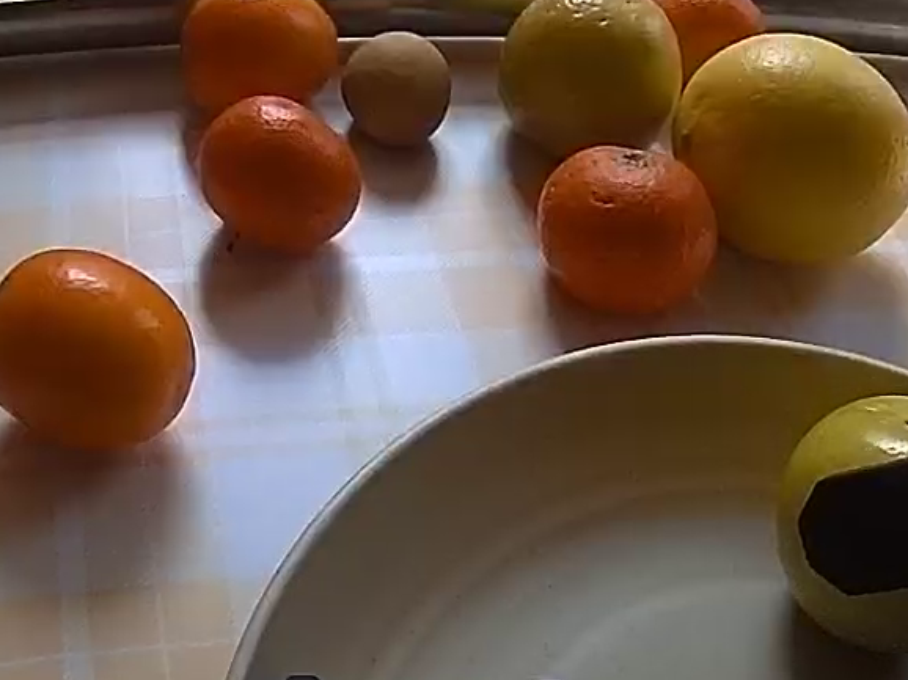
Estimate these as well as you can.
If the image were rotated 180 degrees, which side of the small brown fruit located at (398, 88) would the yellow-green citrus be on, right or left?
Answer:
left
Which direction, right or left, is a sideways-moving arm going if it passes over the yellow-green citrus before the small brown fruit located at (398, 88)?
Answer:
left
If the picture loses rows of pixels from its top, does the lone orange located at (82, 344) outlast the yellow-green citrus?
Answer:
yes
